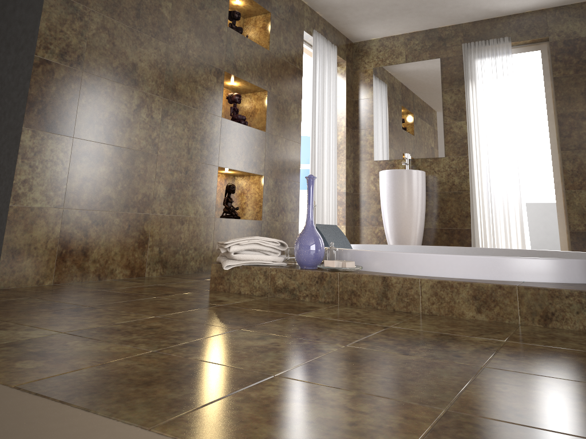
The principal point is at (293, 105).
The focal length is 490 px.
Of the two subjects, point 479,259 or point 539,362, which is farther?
point 479,259

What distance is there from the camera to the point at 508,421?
0.77 meters

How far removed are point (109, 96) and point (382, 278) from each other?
176cm

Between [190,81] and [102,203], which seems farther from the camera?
[190,81]

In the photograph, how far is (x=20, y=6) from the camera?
2.57 metres

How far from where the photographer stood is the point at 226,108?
4.12 meters

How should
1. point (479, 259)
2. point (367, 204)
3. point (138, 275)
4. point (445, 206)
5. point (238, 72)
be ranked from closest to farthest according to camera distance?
point (479, 259) → point (138, 275) → point (238, 72) → point (445, 206) → point (367, 204)

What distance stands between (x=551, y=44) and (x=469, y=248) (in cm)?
243

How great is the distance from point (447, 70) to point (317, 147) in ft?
5.54

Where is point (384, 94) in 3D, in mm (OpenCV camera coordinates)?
(1032, -133, 5559)

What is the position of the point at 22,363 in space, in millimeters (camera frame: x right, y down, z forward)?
(-552, 527, 1009)

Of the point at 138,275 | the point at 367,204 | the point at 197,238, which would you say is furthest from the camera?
the point at 367,204

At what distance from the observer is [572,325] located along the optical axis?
158 centimetres

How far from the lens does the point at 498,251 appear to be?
134 inches

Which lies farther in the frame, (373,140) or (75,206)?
(373,140)

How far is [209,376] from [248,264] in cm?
131

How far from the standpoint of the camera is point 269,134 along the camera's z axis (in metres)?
4.13

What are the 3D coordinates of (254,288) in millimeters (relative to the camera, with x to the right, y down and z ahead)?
(-171, 810, 2193)

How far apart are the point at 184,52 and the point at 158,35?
0.25 m

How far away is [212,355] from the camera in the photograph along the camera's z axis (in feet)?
3.68

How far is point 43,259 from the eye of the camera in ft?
7.63

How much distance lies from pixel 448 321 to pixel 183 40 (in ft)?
7.83

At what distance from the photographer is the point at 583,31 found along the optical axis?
468 cm
